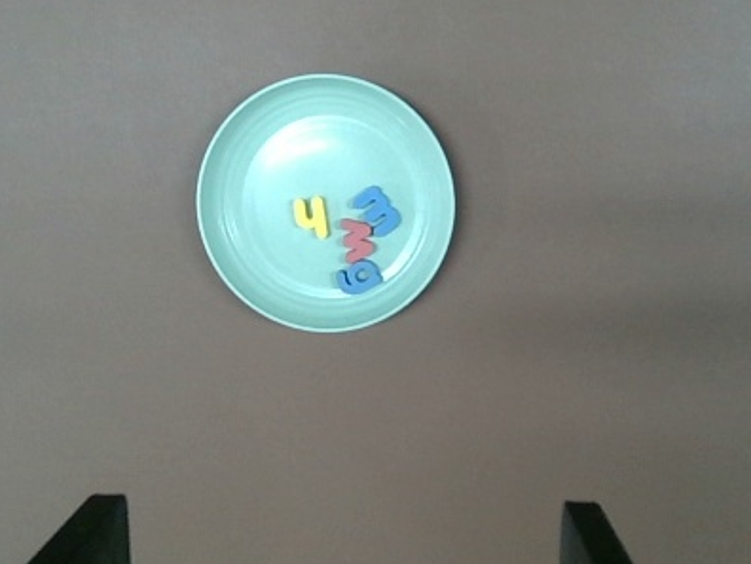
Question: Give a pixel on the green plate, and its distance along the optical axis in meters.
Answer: (255, 264), 0.59 meters

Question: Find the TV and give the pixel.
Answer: There isn't a TV in this view.

